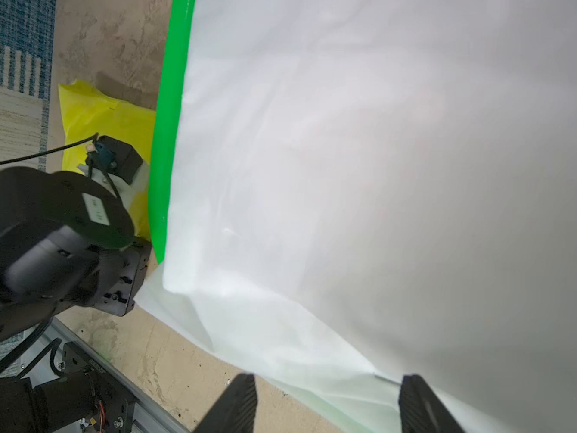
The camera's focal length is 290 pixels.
> which one is more distant pixel (112, 165) or pixel (35, 236)
pixel (112, 165)
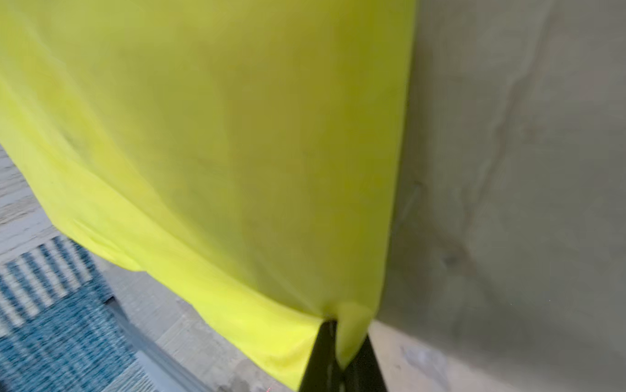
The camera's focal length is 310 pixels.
> which one is more distant pixel (503, 130) or pixel (28, 372)
pixel (28, 372)
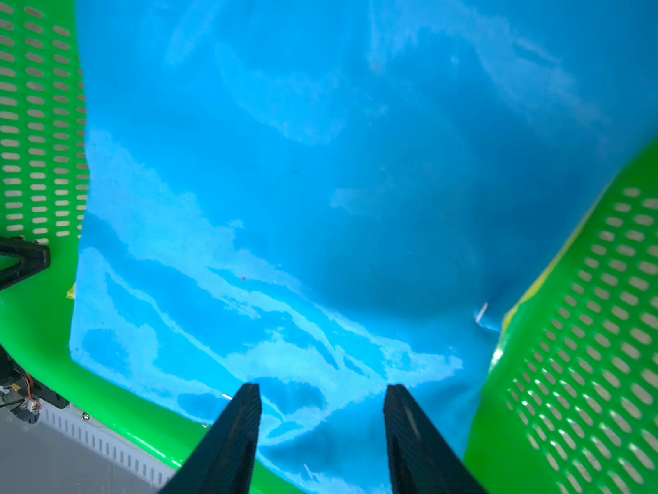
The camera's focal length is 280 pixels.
> which one is more distant pixel (299, 424) or the blue folded raincoat @ (317, 192)
pixel (299, 424)
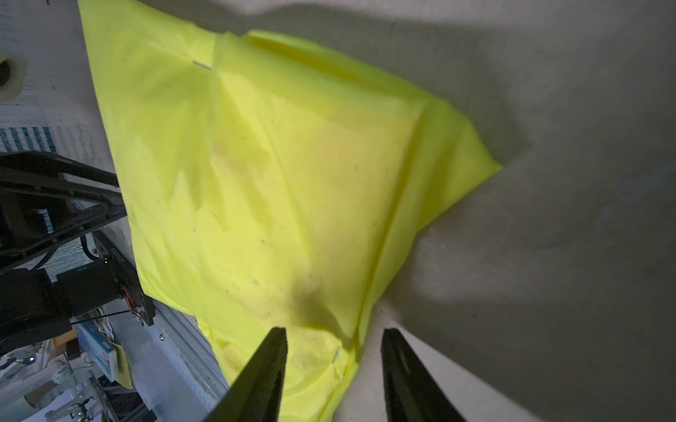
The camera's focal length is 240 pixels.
> which one is more distant pixel (147, 364) or the raincoat @ (274, 175)
pixel (147, 364)
